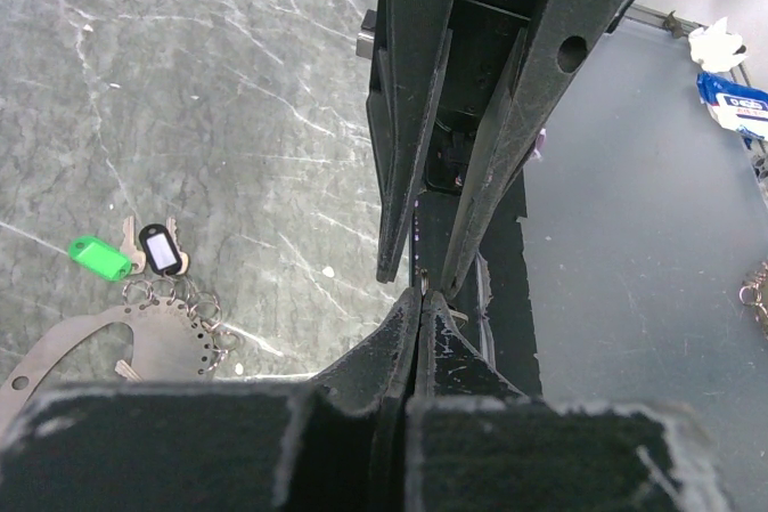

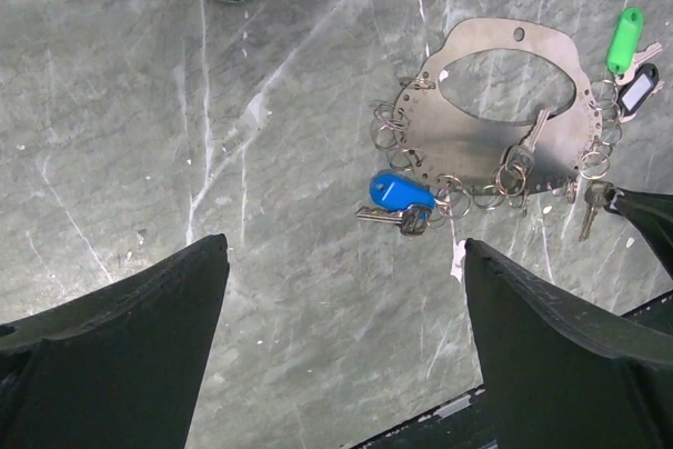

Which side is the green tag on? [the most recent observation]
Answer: Right
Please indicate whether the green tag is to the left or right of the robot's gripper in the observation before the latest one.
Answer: Left
